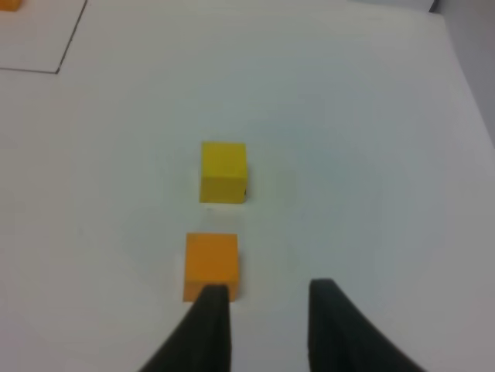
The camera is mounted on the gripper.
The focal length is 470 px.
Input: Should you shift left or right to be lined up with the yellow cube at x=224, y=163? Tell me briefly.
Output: Confirmed: left.
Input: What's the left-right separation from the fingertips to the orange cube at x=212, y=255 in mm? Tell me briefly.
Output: From here, 24mm to the left.
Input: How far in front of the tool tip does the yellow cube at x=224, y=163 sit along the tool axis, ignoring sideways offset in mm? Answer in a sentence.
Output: I'd say 287mm.
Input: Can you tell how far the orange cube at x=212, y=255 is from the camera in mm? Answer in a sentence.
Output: I'd estimate 357mm.
